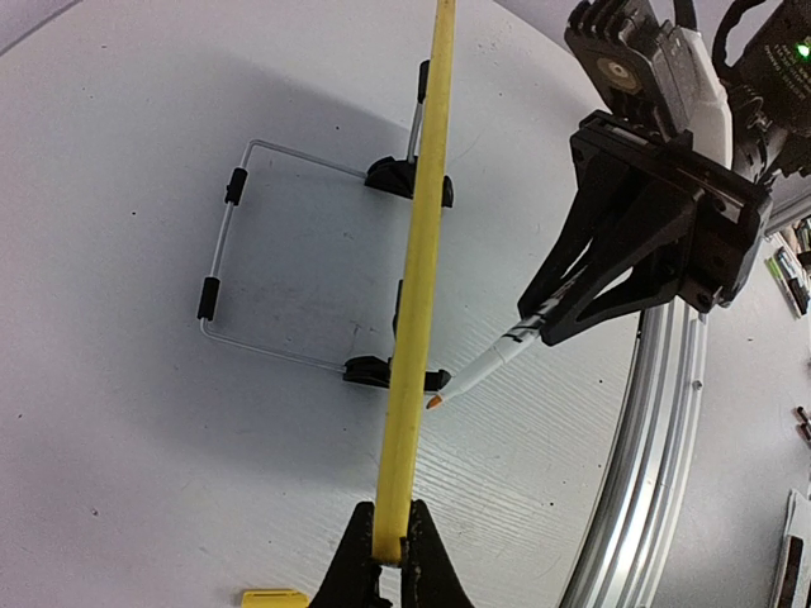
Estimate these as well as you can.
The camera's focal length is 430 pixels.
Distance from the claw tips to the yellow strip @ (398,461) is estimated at 1.5 inches.
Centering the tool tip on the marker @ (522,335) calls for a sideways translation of 2.0 inches to the right.
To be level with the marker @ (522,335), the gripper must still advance 3.3 inches.
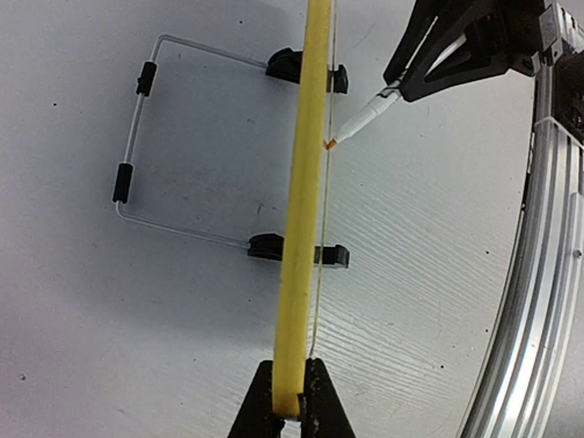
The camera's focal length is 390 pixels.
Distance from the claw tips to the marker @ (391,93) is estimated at 6.8 inches.
